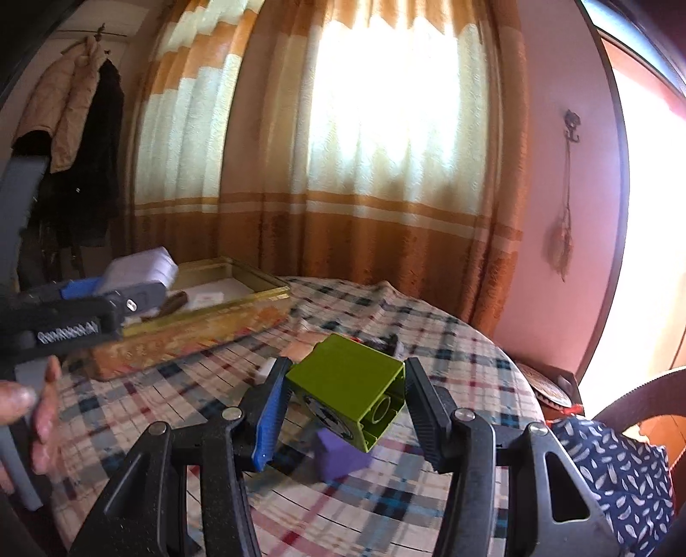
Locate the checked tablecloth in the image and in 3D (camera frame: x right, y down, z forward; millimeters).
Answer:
(326,506), at (-12, 132, 126)

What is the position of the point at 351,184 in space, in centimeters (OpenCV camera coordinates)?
(1.6, -32.9, 73.2)

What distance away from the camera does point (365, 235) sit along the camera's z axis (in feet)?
2.44

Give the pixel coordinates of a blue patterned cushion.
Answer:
(613, 471)

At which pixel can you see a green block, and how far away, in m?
[347, 390], 0.091 m

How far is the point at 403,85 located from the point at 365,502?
0.89 m

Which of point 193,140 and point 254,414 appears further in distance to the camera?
point 193,140

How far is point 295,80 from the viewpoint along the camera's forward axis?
67.8 centimetres

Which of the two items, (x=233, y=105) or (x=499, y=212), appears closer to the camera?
(x=499, y=212)

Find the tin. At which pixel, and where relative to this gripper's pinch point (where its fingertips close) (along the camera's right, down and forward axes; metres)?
[206, 326], offset (-0.157, -0.002, 0.135)

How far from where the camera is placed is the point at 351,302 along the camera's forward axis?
458 mm

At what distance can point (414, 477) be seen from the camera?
14.8 centimetres

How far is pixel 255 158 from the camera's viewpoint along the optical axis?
0.75 m

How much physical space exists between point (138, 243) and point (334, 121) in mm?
1259

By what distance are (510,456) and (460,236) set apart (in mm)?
682

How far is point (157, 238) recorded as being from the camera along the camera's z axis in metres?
1.09

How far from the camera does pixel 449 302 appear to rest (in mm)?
706

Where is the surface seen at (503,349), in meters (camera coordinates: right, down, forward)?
(0.549, 0.188, 0.790)

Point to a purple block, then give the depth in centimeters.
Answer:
(339,456), 14.1 centimeters

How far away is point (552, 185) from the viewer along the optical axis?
1.942ft

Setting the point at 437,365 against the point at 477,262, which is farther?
the point at 477,262

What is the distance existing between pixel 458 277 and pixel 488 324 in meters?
0.15
